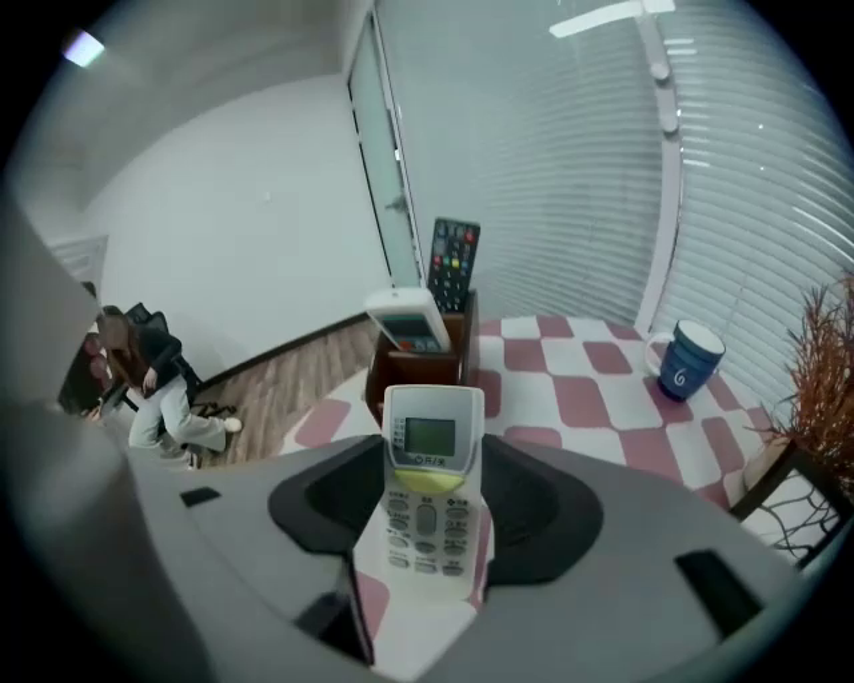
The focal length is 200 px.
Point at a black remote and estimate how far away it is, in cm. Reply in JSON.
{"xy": [454, 266], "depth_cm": 21.1}
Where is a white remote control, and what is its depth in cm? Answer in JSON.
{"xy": [429, 487], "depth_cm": 8.3}
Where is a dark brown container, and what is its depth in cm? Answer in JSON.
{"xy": [394, 368], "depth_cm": 23.0}
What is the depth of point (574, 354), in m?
0.292
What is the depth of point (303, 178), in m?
1.300
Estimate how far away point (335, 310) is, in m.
2.017
